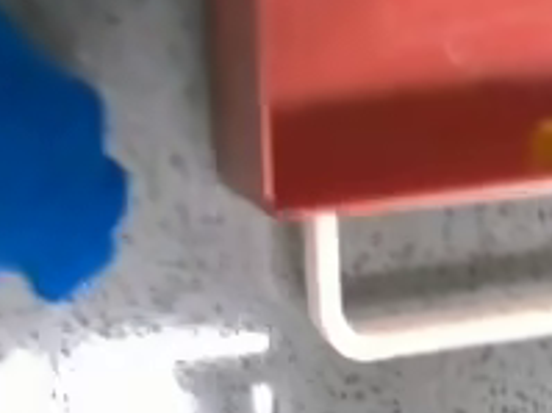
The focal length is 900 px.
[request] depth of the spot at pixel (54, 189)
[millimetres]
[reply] The spot at pixel (54, 189) sits about 223mm away.
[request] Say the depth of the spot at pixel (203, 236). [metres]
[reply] Somewhere near 0.288m.
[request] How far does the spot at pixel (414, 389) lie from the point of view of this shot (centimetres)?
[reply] Around 31.5cm.
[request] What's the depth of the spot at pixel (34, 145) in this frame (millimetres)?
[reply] About 219mm from the camera.
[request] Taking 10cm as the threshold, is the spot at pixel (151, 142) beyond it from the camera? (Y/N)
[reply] Y
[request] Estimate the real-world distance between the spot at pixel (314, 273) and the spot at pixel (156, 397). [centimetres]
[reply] My estimate is 7.0cm.
